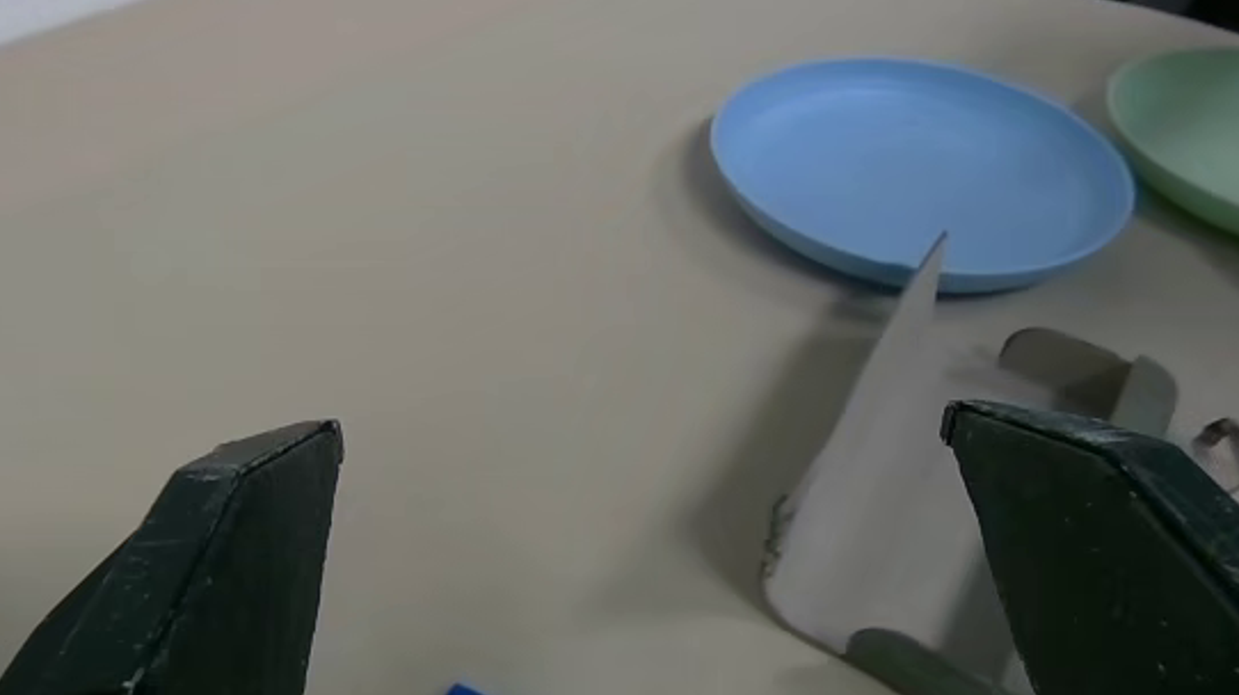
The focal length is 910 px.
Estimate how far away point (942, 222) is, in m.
0.399
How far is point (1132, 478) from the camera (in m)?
0.073
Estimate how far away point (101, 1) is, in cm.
60.5
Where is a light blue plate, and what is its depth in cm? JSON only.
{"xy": [856, 156], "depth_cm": 43.6}
